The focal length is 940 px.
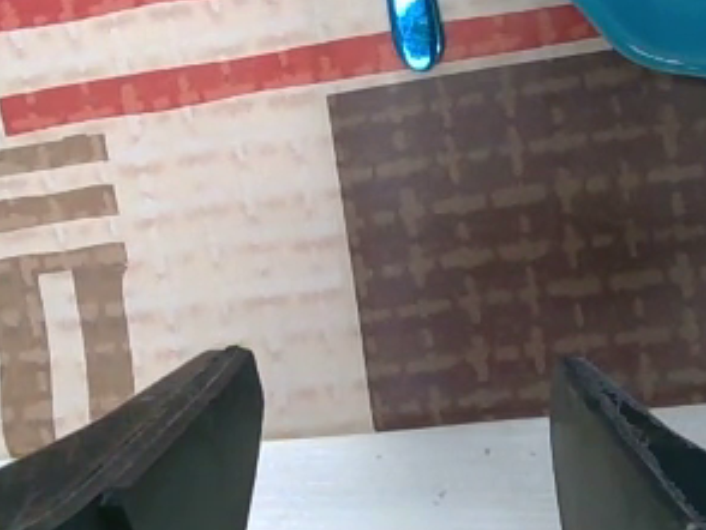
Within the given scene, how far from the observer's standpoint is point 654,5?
0.193 metres

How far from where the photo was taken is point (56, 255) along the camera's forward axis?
246mm

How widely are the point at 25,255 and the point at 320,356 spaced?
8.1cm

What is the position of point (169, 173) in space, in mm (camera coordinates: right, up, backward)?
(-45, 23, -236)

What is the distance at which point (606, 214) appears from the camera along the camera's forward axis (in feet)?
0.718

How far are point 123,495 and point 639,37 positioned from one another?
0.460ft

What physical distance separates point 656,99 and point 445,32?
2.01 inches

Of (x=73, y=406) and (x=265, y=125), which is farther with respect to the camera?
(x=73, y=406)

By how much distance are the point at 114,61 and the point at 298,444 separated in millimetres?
107

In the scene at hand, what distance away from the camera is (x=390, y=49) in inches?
8.62

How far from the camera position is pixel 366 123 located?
0.224m

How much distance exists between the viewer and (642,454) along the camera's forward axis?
9.7 cm

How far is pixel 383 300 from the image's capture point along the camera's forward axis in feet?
0.762

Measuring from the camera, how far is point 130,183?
0.782ft

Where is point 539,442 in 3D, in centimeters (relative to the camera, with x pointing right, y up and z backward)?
(4.7, -4.5, -23.6)

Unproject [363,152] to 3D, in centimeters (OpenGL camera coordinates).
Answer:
(0.3, 2.7, -22.6)

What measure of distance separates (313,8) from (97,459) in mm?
145

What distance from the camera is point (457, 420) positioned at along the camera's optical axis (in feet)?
0.768

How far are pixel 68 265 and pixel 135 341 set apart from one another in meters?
0.026

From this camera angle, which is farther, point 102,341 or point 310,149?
point 102,341
